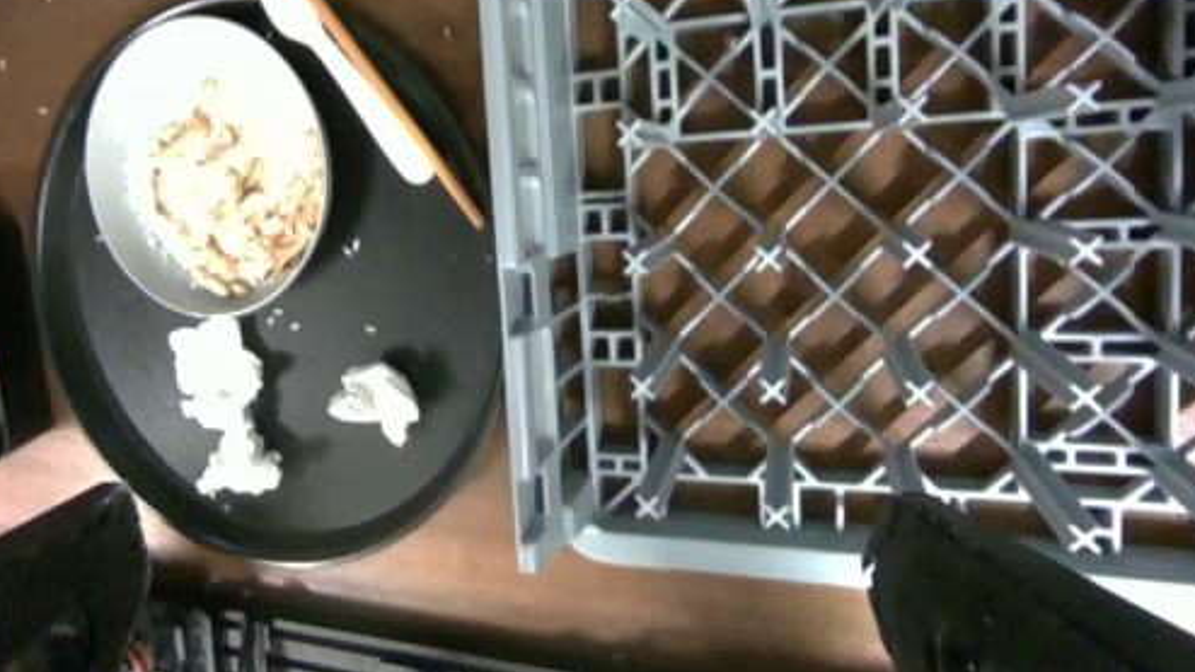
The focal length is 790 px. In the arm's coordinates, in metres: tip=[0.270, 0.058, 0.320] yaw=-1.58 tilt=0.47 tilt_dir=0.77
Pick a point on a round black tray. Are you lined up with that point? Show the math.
Round black tray: pixel (410, 291)
Spot straight below the gripper: (726, 255)
Offset right in the image: about -0.181 m
Offset up in the image: about -0.031 m
Image right, in the arm's axes = (cos(yaw), sin(yaw)) = (cos(-1.58), sin(-1.58)) = (-0.009, -1.000)
Image up, in the arm's axes = (-sin(yaw), cos(yaw)) = (1.000, -0.009)
Move = offset right * image right + offset up * image up = -0.181 * (-0.009, -1.000) + (-0.031) * (1.000, -0.009) = (-0.029, 0.181) m
Goal = tip + move = (0.270, 0.058) + (-0.029, 0.181) = (0.241, 0.239) m
Length of the move = sqrt((-0.029)^2 + 0.181^2) = 0.183 m
Lined up (within 0.02 m)? 0.183 >= 0.02, so no
